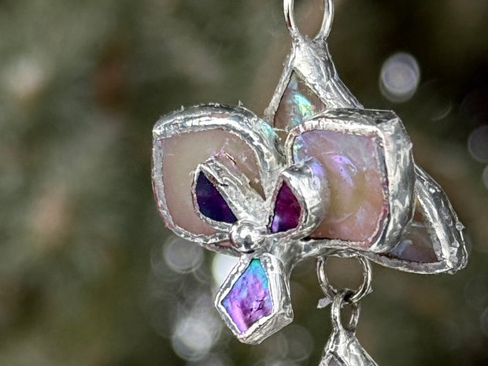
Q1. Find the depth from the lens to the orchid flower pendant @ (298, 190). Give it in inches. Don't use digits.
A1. Eight inches

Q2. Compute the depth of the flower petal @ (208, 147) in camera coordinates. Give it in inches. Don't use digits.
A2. Eight inches

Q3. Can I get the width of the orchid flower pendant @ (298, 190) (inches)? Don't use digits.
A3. One inch

